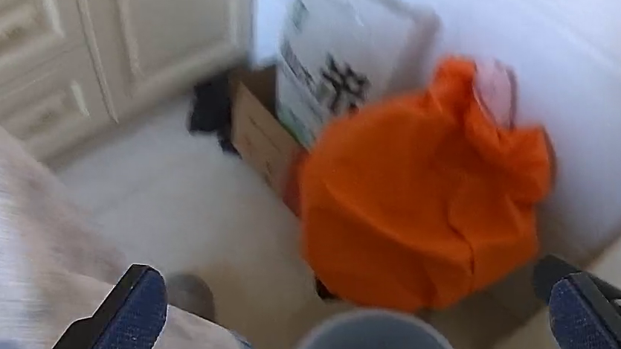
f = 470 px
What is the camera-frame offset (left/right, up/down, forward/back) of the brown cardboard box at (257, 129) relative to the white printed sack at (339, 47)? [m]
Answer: 0.175 metres left, 0.123 metres down, 0.214 metres forward
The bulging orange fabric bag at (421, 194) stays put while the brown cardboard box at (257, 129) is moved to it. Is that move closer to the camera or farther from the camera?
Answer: closer
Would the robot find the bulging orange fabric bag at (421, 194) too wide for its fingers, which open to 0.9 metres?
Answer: no
